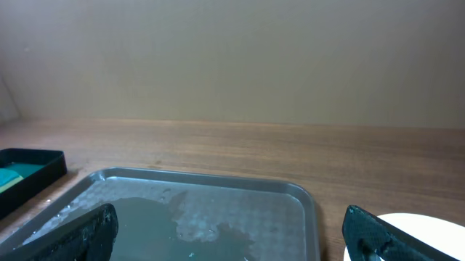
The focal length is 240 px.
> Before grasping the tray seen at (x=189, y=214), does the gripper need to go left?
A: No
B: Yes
B
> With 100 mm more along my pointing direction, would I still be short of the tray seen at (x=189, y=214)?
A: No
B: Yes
B
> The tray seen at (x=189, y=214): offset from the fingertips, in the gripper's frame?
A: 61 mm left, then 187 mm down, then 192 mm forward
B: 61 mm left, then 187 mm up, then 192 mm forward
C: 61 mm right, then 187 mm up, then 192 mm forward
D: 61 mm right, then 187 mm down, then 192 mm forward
A
